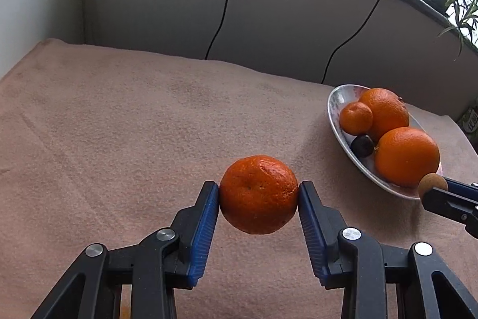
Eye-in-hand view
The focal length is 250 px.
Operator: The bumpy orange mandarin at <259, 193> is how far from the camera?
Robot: 11.0 centimetres
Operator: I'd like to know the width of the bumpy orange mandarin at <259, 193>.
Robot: 3.8 centimetres
